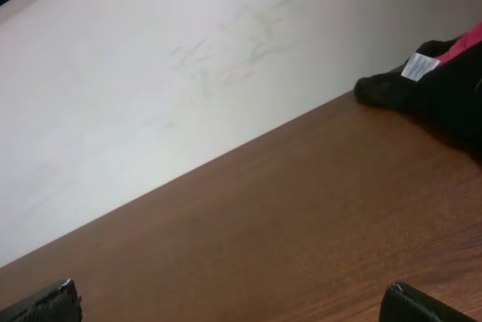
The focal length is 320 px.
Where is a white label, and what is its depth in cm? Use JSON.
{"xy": [422, 64], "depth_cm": 44.4}
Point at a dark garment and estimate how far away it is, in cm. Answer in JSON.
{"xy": [479, 99], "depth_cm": 33.7}
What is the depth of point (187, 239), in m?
0.454
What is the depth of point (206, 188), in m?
0.554
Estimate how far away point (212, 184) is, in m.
0.558
